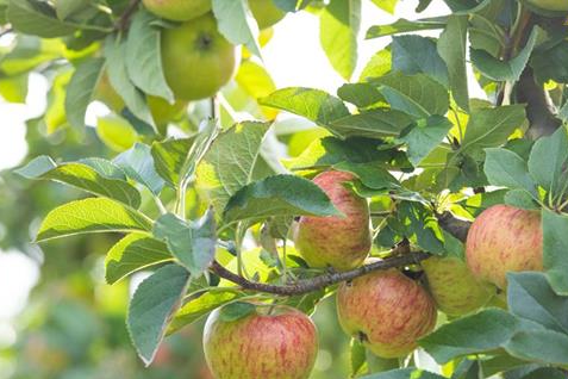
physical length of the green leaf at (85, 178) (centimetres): 7.8
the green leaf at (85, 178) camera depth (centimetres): 99.9
